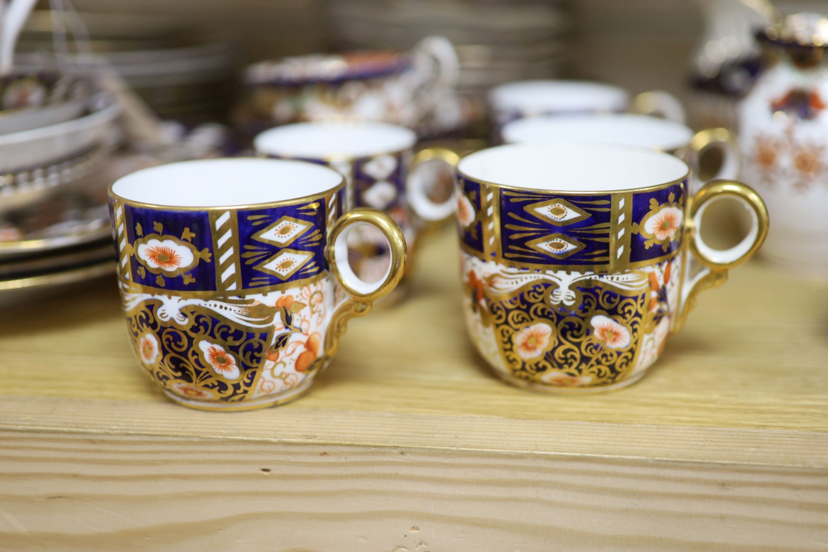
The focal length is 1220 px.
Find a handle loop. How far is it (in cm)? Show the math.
Position in the image: (710, 254)
Endpoints: (672, 331), (745, 185)
Size in the image = sqrt((745 - 672)^2 + (331 - 185)^2) = 163 px
True size: about 4.4 cm
Distance = focal length * true size / size in the image = 1220 * 4.4 / 163 = 32.9 cm
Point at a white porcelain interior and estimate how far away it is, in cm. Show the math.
Position in the image: (226, 182)
Endpoints: (111, 187), (340, 177)
Size in the image = sqrt((340 - 111)^2 + (187 - 177)^2) = 229 px
True size: about 6.6 cm
Distance = focal length * true size / size in the image = 1220 * 6.6 / 229 = 35.2 cm
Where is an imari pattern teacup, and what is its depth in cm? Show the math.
Position in the image: (586, 259)
Endpoints: (464, 292), (765, 210)
Size in the image = sqrt((765 - 464)^2 + (292 - 210)^2) = 312 px
True size: about 8.3 cm
Distance = focal length * true size / size in the image = 1220 * 8.3 / 312 = 32.5 cm
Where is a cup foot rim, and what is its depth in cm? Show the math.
Position in the image: (568, 389)
Endpoints: (493, 371), (639, 379)
Size in the image = sqrt((639 - 493)^2 + (379 - 371)^2) = 146 px
True size: about 4.0 cm
Distance = focal length * true size / size in the image = 1220 * 4.0 / 146 = 33.4 cm
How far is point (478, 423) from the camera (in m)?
0.322
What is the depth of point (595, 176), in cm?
36.4
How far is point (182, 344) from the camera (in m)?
0.315
